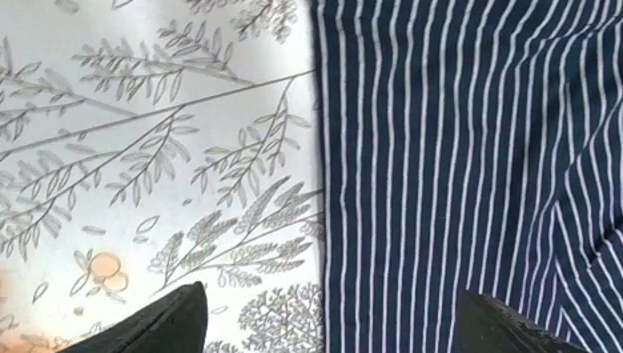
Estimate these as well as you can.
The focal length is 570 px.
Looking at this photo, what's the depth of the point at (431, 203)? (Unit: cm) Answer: 22.6 cm
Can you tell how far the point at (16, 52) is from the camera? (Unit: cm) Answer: 18.3 cm
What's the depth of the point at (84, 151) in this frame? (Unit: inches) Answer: 7.7 in
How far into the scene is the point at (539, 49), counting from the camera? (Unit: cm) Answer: 21.4 cm
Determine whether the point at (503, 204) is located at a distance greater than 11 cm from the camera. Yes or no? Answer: Yes
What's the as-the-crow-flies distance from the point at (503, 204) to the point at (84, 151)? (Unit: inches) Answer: 6.3 in
